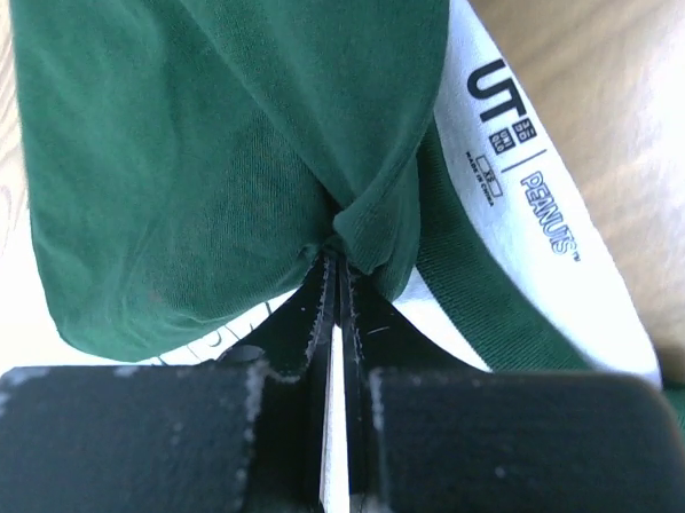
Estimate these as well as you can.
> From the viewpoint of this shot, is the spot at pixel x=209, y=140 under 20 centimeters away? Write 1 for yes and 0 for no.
1
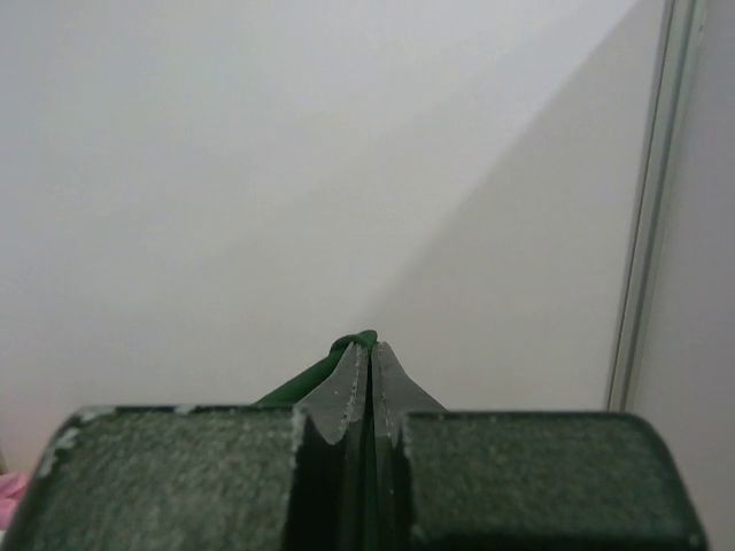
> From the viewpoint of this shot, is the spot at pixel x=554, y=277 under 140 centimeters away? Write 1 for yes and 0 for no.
1
